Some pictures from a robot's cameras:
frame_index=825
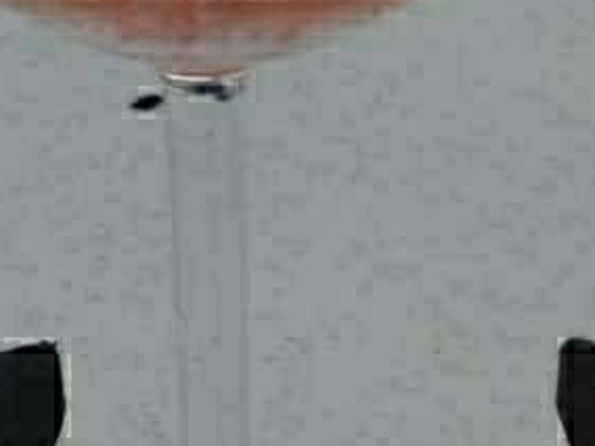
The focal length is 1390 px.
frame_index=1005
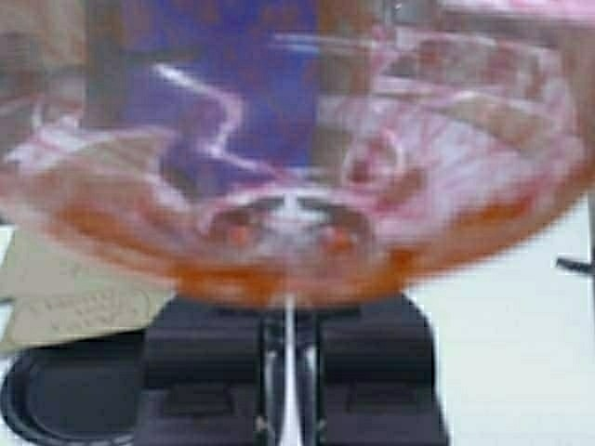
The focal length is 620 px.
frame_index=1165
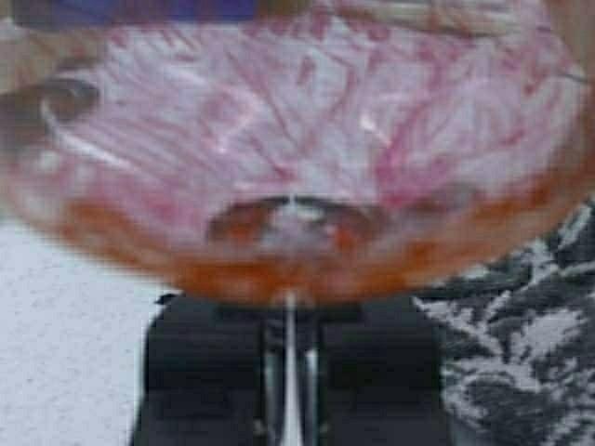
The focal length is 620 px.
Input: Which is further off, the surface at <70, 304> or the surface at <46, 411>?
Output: Looking at the surface at <70, 304> and the surface at <46, 411>, the one further back is the surface at <70, 304>.
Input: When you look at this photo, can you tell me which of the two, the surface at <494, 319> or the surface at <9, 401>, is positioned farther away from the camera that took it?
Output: Given the surface at <494, 319> and the surface at <9, 401>, the farther one from the lens is the surface at <494, 319>.
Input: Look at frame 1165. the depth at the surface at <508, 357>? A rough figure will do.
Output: From the look of it, the surface at <508, 357> is 23 centimeters from the camera.
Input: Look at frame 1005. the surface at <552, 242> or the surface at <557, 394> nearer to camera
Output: When the surface at <552, 242> and the surface at <557, 394> are compared by distance to the camera, the closer is the surface at <557, 394>.
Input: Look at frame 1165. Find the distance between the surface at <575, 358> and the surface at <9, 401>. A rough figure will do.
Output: A string stretched from the surface at <575, 358> to the surface at <9, 401> would measure 21 centimeters.
